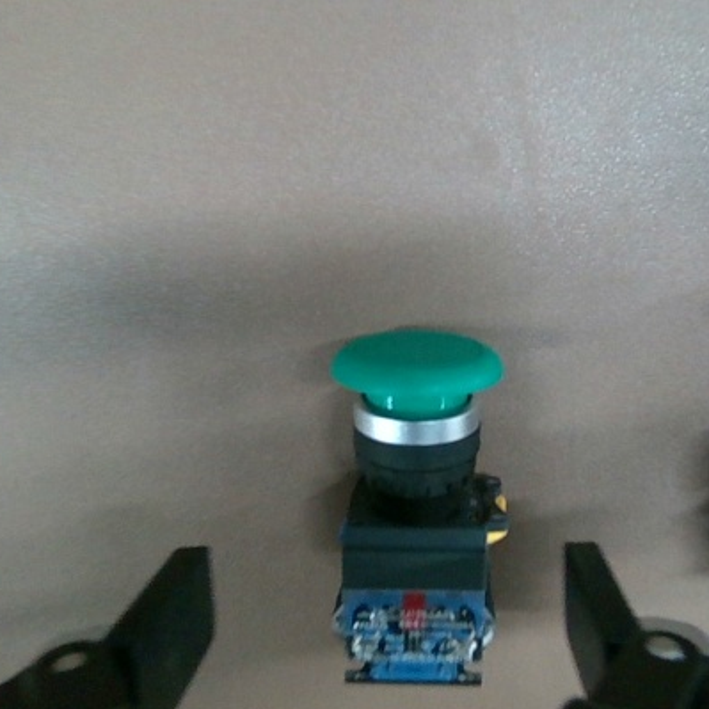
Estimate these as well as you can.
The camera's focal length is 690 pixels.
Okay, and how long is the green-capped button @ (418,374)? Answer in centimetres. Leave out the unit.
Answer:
3.6
